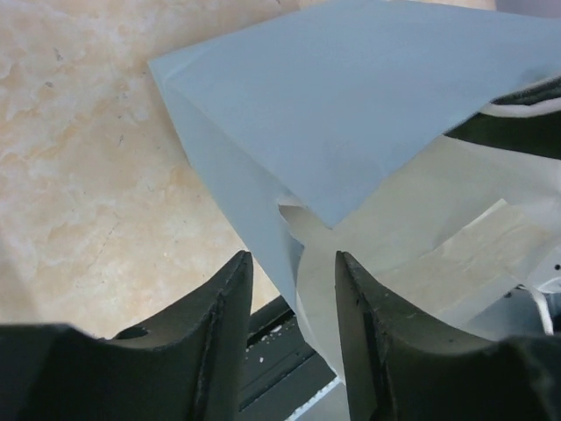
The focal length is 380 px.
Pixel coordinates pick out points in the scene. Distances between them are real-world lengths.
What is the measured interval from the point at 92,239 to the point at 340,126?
28.2 centimetres

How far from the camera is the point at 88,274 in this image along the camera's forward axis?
0.35 meters

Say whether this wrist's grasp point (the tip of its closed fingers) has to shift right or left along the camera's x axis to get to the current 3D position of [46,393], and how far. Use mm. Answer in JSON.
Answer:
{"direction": "left", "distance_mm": 24}

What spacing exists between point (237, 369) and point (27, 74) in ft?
1.06

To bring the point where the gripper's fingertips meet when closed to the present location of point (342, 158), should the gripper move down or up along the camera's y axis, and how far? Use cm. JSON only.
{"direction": "up", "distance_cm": 3.9}

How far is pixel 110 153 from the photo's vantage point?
349 mm

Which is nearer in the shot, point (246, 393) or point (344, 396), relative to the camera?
point (246, 393)

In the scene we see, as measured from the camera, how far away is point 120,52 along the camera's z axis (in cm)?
34.2

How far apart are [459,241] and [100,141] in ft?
1.02

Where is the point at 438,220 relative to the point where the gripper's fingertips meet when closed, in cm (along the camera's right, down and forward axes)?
(10.6, -1.2, 11.3)

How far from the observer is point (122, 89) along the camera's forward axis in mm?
347

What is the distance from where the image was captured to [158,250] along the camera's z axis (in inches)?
14.97

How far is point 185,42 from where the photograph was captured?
14.44 inches

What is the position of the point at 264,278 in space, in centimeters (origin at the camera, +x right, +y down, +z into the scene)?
(-1.9, 7.9, 44.4)

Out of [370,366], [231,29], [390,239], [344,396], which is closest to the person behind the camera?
[370,366]

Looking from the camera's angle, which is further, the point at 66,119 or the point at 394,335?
the point at 66,119

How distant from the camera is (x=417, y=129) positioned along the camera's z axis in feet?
0.46

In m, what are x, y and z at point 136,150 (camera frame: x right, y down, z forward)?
(-0.135, -0.056, 0.358)

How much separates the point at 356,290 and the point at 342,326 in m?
0.02

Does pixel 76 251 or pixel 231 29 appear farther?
pixel 231 29

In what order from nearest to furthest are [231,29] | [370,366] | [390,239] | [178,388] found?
1. [178,388]
2. [370,366]
3. [390,239]
4. [231,29]

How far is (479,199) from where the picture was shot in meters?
0.26

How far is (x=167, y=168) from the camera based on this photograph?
0.37 m

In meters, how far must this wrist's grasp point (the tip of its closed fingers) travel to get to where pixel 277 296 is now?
0.32

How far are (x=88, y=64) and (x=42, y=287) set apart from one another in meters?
0.20

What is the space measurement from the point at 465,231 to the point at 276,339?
0.905ft

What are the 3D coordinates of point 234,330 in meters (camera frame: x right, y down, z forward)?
(-0.012, 0.032, 0.101)
